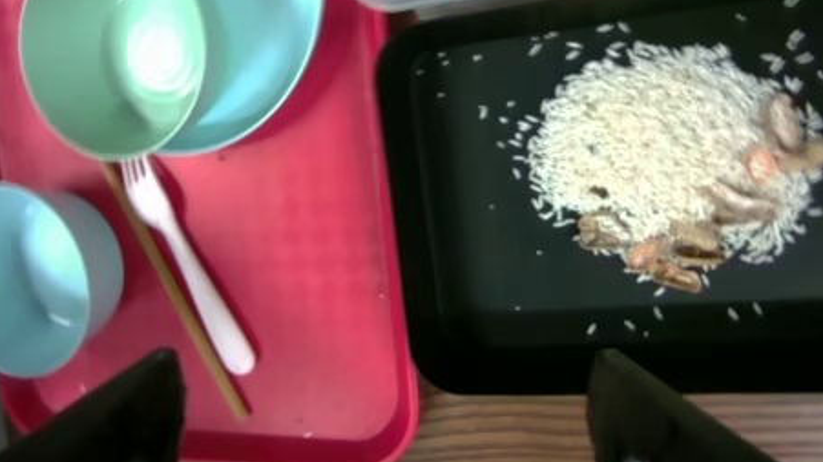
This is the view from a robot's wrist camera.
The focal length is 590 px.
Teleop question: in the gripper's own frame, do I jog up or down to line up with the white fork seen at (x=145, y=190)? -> Down.
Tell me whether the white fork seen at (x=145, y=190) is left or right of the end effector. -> Left.
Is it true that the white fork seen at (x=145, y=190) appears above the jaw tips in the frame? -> Yes.
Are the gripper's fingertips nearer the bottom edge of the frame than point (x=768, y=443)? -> No.
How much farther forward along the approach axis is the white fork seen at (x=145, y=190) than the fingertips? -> Approx. 9.9 in.
